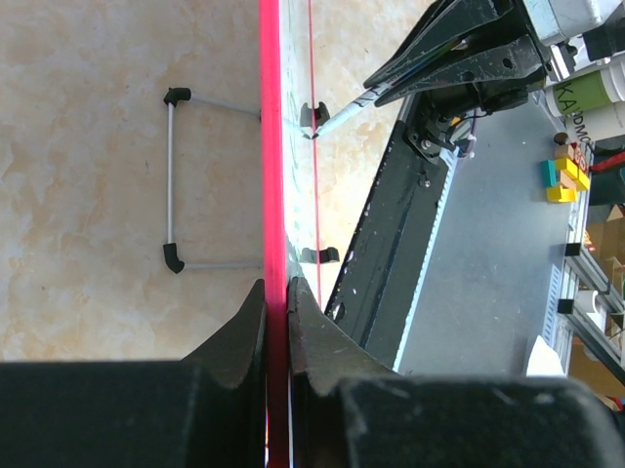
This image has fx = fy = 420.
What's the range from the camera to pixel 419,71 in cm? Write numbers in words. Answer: thirty centimetres
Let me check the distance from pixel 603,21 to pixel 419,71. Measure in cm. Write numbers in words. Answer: thirteen centimetres
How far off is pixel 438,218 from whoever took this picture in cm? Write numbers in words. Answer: sixty centimetres
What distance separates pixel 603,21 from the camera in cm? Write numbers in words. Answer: eighteen centimetres
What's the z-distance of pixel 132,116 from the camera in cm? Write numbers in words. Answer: thirty-three centimetres
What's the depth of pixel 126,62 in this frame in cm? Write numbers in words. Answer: thirty-three centimetres
